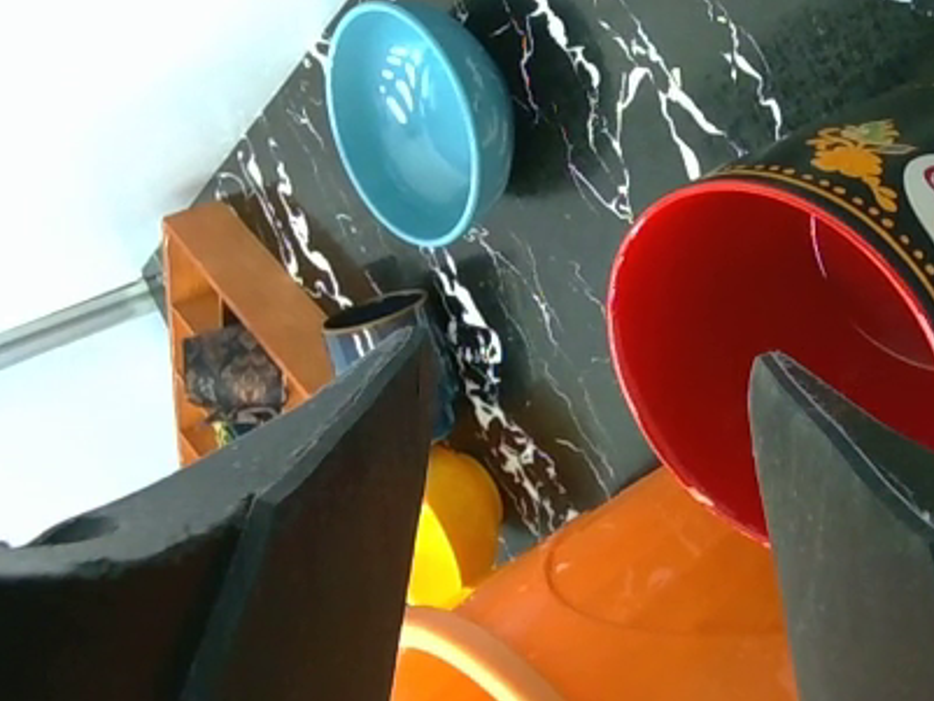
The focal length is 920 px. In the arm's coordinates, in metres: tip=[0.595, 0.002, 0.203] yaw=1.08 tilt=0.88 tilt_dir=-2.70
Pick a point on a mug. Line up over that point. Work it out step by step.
Mug: pixel (921, 245)
Spot straight below the gripper: (824, 235)
Error right in the picture ≈ 0.016 m
Error up in the picture ≈ -0.003 m
Picture right, in the arm's axes = (cos(yaw), sin(yaw)) = (cos(1.08), sin(1.08)) = (0.471, 0.882)
Picture up, in the arm's axes = (-sin(yaw), cos(yaw)) = (-0.882, 0.471)
Move = error right · picture right + error up · picture up = 0.016 · (0.471, 0.882) + (-0.003) · (-0.882, 0.471) = (0.010, 0.013) m
Goal = tip + move = (0.595, 0.002) + (0.010, 0.013) = (0.605, 0.015) m
Length of the move = √(0.010² + 0.013²) = 0.016 m
Lined up before moving (within 0.02 m)? 0.016 < 0.02, so yes
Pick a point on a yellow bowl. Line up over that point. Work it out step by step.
Yellow bowl: pixel (460, 497)
Spot straight below the gripper: (824, 235)
Error right in the picture ≈ -0.267 m
Error up in the picture ≈ -0.264 m
Picture right, in the arm's axes = (cos(yaw), sin(yaw)) = (cos(1.08), sin(1.08)) = (0.471, 0.882)
Picture up, in the arm's axes = (-sin(yaw), cos(yaw)) = (-0.882, 0.471)
Move = error right · picture right + error up · picture up = -0.267 · (0.471, 0.882) + (-0.264) · (-0.882, 0.471) = (0.107, -0.360) m
Goal = tip + move = (0.595, 0.002) + (0.107, -0.360) = (0.702, -0.358) m
Length of the move = √(0.107² + (-0.360)²) = 0.376 m
Lined up before moving (within 0.02 m)? 0.376 ≥ 0.02, so no
